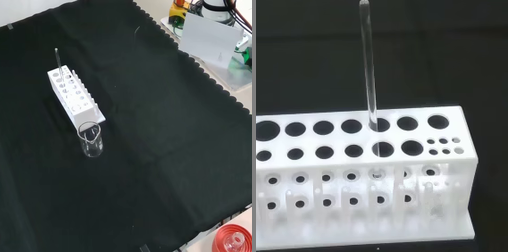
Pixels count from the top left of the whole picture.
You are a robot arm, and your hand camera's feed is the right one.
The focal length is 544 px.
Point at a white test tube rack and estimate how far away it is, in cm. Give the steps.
Location: (355, 182)
Edges: (354, 111), (362, 243)
Size in pixels = √((362 - 354)² + (243 - 111)²) = 132 px
Real size ≈ 13.2 cm
Distance from the camera = focal length × real size / size in pixels = 544 × 13.2 / 132 = 54.4 cm
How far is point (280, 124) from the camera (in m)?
0.558
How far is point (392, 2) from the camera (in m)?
0.871
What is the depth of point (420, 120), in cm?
55.7
